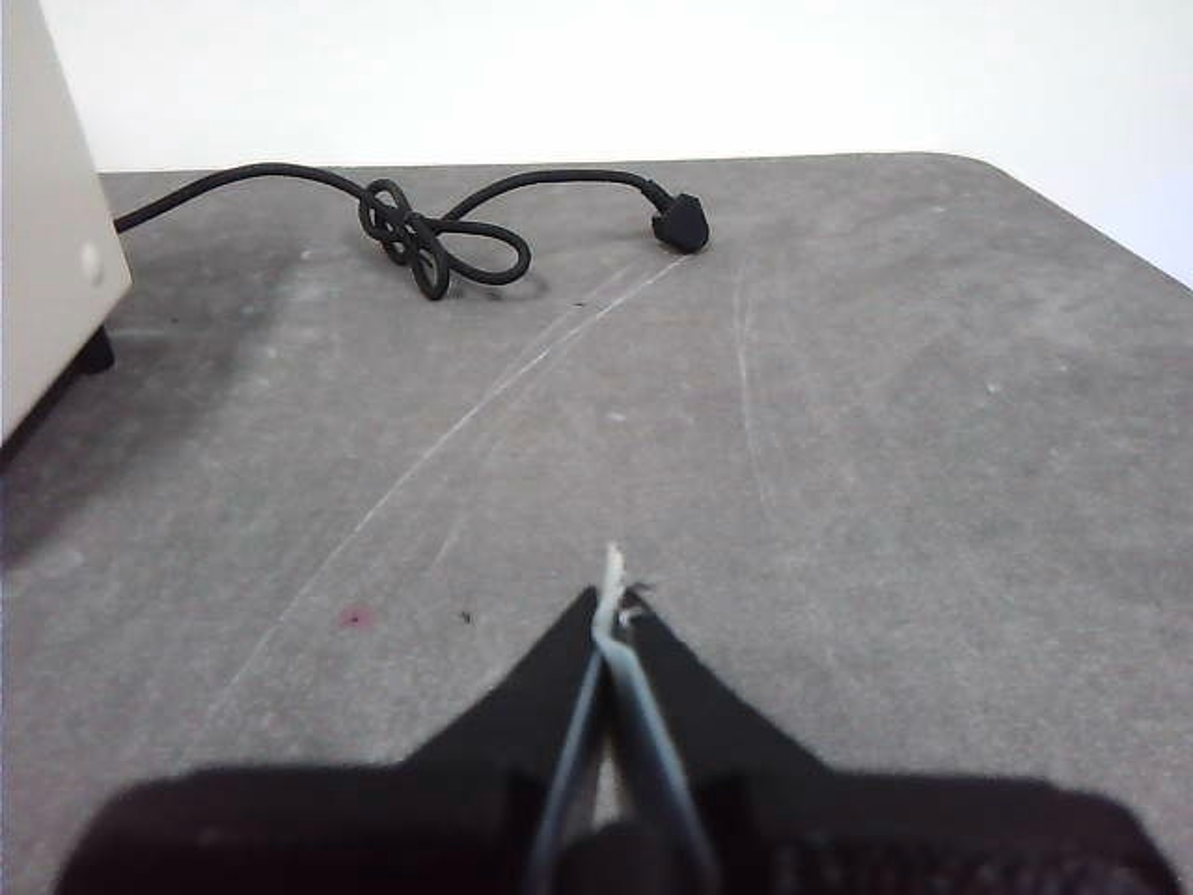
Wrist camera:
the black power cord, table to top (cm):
4.0
